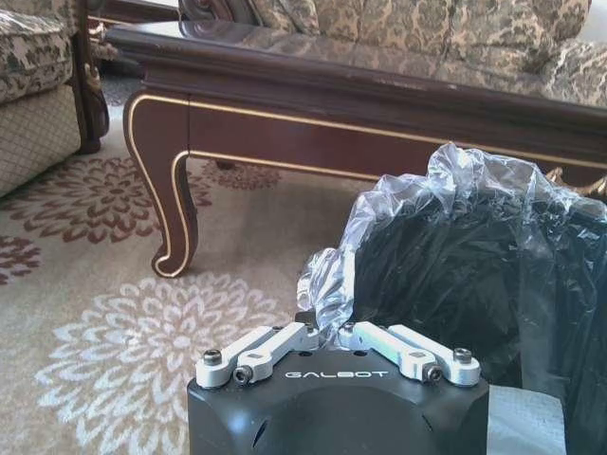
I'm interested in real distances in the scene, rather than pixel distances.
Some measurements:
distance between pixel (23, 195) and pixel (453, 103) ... 115.9 centimeters
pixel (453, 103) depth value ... 65.0 centimeters
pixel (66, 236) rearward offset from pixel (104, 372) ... 30.8 centimeters
